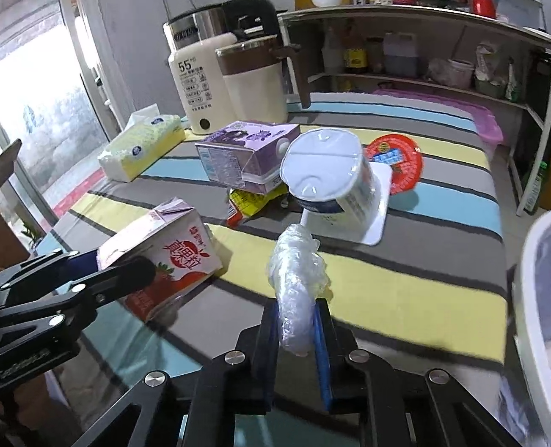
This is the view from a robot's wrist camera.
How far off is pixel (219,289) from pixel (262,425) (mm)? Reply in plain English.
The actual distance between pixel (262,425) and pixel (219,289) is close to 95 millimetres.
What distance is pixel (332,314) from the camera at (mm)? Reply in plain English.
In this image, the depth of pixel (332,314) is roughly 140 millimetres.
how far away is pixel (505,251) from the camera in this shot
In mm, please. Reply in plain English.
In camera coordinates, pixel (505,251) has a depth of 138 millimetres.
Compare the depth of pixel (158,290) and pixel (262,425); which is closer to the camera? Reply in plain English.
The nearer to the camera, of pixel (158,290) and pixel (262,425), is pixel (262,425).
